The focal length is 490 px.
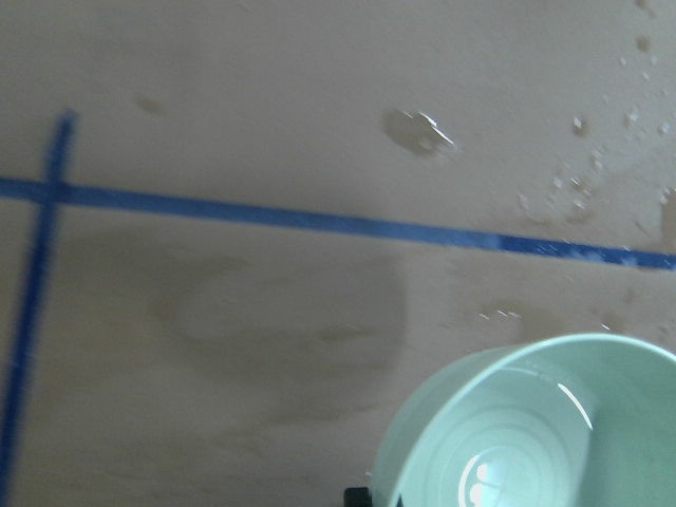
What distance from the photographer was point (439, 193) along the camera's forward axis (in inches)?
10.74

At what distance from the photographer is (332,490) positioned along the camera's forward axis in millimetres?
254

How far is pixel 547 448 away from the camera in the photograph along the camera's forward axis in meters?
0.203

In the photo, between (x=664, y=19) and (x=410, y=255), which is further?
(x=664, y=19)

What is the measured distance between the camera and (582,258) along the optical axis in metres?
0.292

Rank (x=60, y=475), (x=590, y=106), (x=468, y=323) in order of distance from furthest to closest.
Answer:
(x=590, y=106) → (x=468, y=323) → (x=60, y=475)

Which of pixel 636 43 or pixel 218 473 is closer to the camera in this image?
pixel 218 473

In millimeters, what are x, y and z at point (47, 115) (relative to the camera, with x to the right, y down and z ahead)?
(-136, -66, 229)

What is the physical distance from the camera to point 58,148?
0.230 metres

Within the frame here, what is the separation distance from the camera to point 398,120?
0.268 meters

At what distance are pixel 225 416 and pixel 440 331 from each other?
0.122 m

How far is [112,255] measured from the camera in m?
0.234

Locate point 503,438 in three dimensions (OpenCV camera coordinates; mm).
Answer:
(70, 77, 207)

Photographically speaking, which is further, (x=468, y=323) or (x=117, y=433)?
(x=468, y=323)

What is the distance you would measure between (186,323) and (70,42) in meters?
0.145

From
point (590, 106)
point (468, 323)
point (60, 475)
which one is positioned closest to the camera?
point (60, 475)

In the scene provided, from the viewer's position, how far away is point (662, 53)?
310 mm

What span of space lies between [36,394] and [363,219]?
178mm

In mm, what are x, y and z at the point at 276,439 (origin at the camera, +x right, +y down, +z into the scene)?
(-32, 93, 249)

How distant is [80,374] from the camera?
0.230 metres

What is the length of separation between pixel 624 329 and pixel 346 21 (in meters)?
0.242

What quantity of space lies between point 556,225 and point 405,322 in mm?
109

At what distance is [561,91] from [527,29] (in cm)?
4.2
